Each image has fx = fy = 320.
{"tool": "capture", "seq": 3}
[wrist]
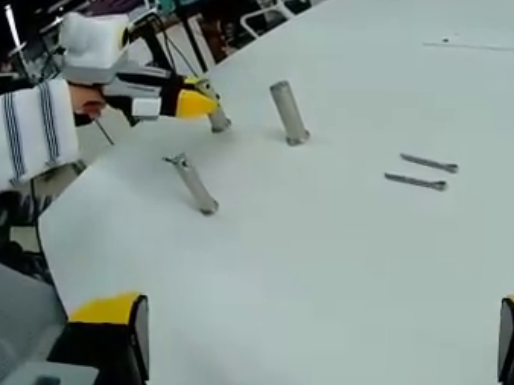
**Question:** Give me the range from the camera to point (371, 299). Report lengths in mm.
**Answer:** About 179 millimeters.

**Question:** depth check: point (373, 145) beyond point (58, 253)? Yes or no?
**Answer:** no

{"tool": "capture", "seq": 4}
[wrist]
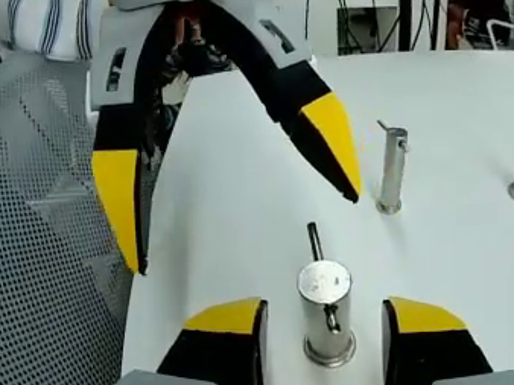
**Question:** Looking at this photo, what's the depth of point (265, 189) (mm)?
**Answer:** Roughly 258 millimeters from the viewpoint.

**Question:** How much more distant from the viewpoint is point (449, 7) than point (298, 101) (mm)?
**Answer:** 1466 millimeters.

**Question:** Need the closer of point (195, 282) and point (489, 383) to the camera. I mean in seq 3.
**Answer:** Point (489, 383) is closer.

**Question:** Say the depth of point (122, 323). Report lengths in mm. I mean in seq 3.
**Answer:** About 70 millimeters from the camera.

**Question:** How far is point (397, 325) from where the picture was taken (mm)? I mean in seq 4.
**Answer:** It's 88 millimeters away.

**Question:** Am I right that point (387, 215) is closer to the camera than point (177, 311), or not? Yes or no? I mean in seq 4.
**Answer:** no

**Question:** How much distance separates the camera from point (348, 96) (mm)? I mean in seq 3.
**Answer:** The camera is 365 millimeters from point (348, 96).

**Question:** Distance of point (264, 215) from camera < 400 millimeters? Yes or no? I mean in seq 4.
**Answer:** yes

